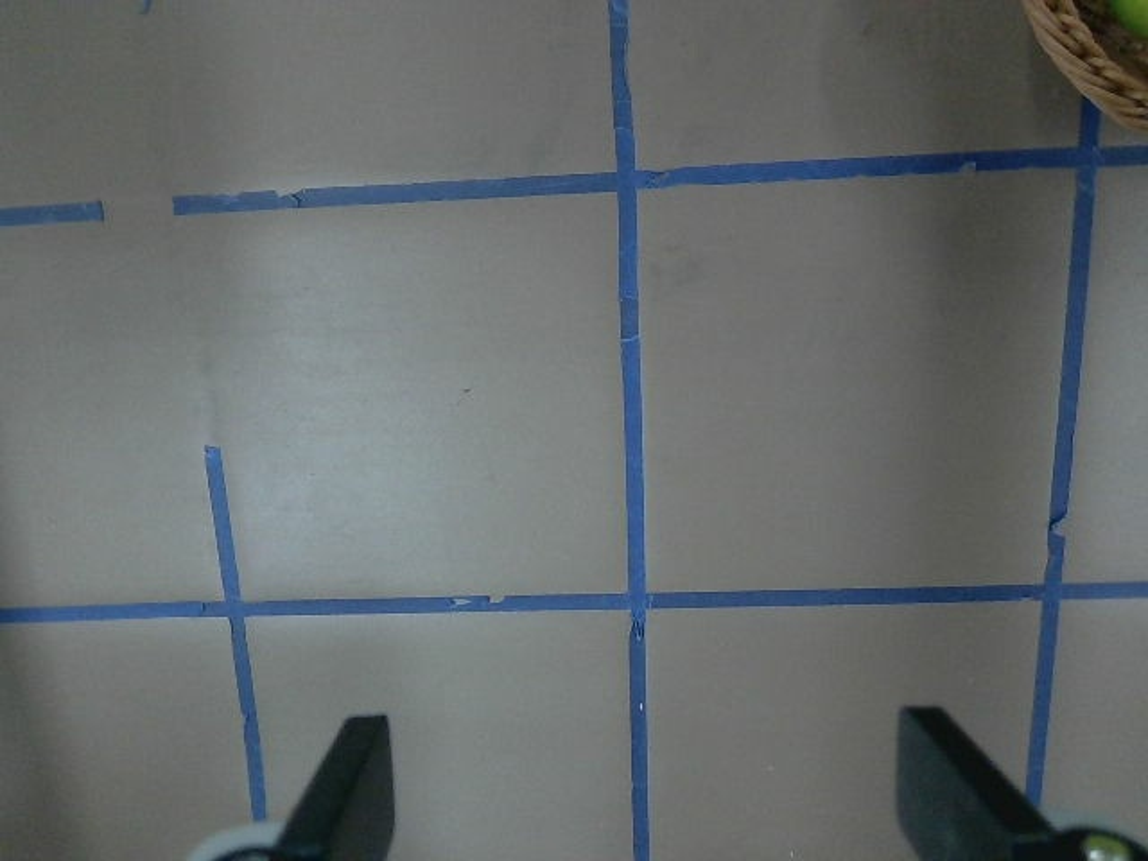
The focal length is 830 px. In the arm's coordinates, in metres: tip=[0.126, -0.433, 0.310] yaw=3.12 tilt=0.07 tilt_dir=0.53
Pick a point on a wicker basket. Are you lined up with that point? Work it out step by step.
Wicker basket: at (1098, 54)
Where the gripper would land: (633, 449)
Gap right in the picture ≈ 0.198 m
Gap up in the picture ≈ 0.182 m
Picture right, in the arm's axes = (cos(yaw), sin(yaw)) = (cos(3.12), sin(3.12)) = (-1.000, 0.022)
Picture up, in the arm's axes = (-sin(yaw), cos(yaw)) = (-0.022, -1.000)
Move = gap right * picture right + gap up * picture up = 0.198 * (-1.000, 0.022) + 0.182 * (-0.022, -1.000) = (-0.202, -0.178) m
Target = tip + move = (0.126, -0.433) + (-0.202, -0.178) = (-0.076, -0.611) m
Length of the move = sqrt((-0.202)^2 + (-0.178)^2) = 0.269 m
Lined up (within 0.02 m)? 0.269 >= 0.02, so no
